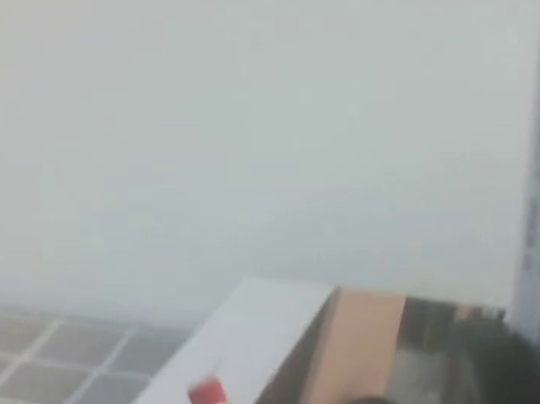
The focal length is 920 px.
Operator: Say which is nearer to the lens: the spot at (28, 2) or the spot at (400, 8). Tell me briefly.
Robot: The closer one is the spot at (400, 8).
Operator: How far is the spot at (3, 372) from me, looking through this camera? Tell me briefly.
Robot: It's 21.0 inches away.
Operator: Distance of the spot at (64, 241) from the lens? Tell me briefly.
Robot: Close to 22.4 inches.
Operator: What's the camera's distance to the spot at (289, 267)? Tell me briefly.
Robot: The depth is 20.3 inches.
Operator: For this image, determine the depth of the spot at (5, 121). Tell me briefly.
Robot: 21.5 inches or so.
Operator: At what distance from the camera does the spot at (408, 227) appear? Tell me briefly.
Robot: About 19.0 inches from the camera.
Operator: What is the Euclidean distance between the spot at (28, 2) and the spot at (3, 372)? Tell me briefly.
Robot: The distance is about 8.5 inches.
